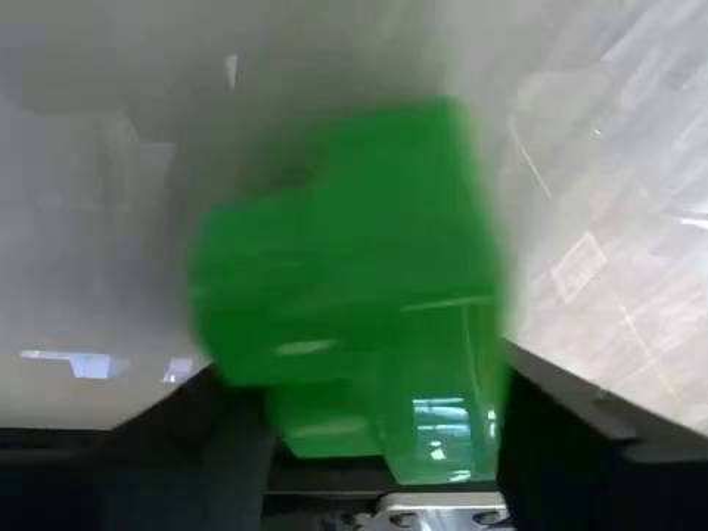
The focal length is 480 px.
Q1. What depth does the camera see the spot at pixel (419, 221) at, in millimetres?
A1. 61 mm

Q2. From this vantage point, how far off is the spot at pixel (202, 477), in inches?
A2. 2.1 in

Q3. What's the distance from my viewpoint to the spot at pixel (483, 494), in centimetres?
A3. 15.3 cm

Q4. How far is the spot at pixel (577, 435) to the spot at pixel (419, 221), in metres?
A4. 0.036 m

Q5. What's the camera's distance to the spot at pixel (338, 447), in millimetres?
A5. 86 mm

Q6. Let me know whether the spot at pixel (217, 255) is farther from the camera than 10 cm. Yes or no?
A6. No

